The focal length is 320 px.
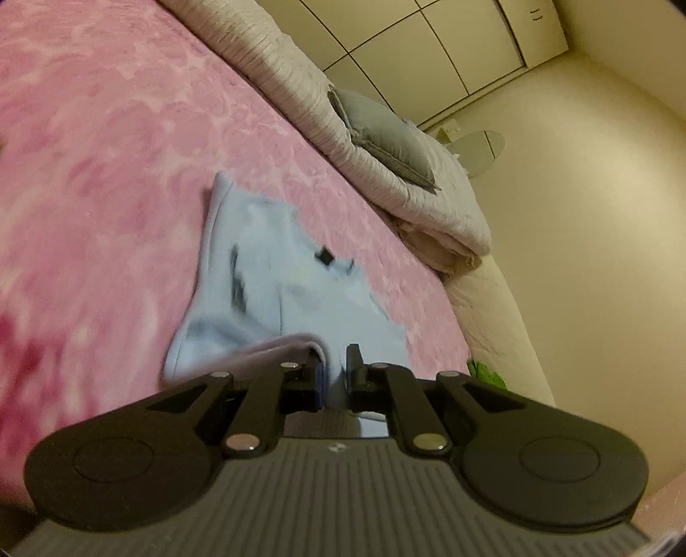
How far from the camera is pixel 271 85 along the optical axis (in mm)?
705

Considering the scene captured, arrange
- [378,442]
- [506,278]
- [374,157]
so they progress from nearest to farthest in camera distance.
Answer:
[378,442]
[374,157]
[506,278]

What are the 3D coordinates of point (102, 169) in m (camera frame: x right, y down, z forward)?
(-0.243, -0.110, 0.245)

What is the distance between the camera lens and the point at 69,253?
0.184m

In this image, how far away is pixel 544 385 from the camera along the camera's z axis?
1036 mm

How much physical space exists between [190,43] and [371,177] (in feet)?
2.227

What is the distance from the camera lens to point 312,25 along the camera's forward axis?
168.4cm

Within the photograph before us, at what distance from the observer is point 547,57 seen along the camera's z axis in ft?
6.188

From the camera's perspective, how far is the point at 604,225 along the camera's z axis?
4.075 feet

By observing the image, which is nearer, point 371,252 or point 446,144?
point 371,252

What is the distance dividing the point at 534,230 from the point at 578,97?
138.3 cm

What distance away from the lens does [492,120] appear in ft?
6.839

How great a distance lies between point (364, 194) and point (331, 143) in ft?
0.782

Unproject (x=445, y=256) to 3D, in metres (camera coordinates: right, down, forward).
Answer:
(0.495, -0.093, 1.389)

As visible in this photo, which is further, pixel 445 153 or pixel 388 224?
pixel 445 153

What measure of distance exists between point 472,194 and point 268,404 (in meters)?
1.566

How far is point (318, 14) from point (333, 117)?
155.0cm

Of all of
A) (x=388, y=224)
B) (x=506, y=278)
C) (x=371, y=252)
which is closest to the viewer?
(x=371, y=252)

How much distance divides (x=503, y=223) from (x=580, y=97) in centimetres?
143.3

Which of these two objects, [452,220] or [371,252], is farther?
[452,220]

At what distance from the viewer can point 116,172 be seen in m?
0.261

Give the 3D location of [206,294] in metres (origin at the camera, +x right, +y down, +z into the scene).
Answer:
(-0.131, 0.017, 0.295)

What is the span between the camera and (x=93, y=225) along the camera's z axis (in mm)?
215
